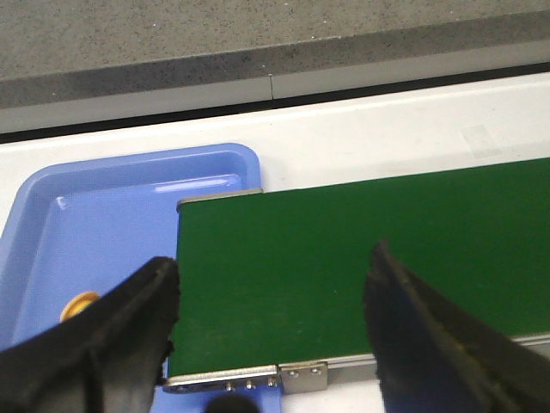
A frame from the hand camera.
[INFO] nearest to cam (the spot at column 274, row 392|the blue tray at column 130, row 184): the spot at column 274, row 392
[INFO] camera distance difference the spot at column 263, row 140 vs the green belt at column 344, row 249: 17.4 cm
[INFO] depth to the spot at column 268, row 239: 35.4 cm
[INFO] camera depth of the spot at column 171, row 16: 52.3 cm
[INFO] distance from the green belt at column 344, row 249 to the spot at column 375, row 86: 27.3 cm
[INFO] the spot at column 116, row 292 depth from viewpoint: 9.1 cm
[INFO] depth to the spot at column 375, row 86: 53.5 cm
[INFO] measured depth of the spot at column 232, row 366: 29.4 cm
